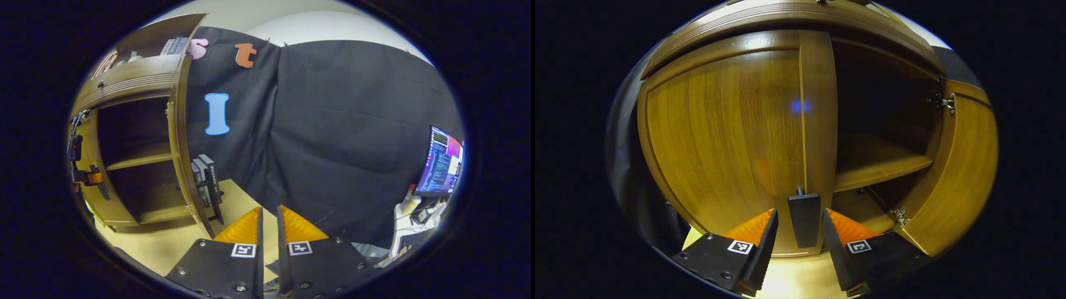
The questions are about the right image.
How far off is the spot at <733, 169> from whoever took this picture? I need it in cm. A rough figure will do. The camera is separated from the spot at <733, 169> by 12 cm.
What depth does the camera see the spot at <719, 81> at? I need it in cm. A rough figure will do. Seen from the camera, the spot at <719, 81> lies at a depth of 8 cm.
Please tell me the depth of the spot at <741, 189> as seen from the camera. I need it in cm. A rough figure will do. In camera coordinates, the spot at <741, 189> has a depth of 13 cm.
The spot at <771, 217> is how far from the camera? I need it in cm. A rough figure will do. Relative to the camera, the spot at <771, 217> sits at a depth of 11 cm.
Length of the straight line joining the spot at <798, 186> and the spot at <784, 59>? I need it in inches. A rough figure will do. In the real scene, the spot at <798, 186> and the spot at <784, 59> are separated by 5 in, point to point.
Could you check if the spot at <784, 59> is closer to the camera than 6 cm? no
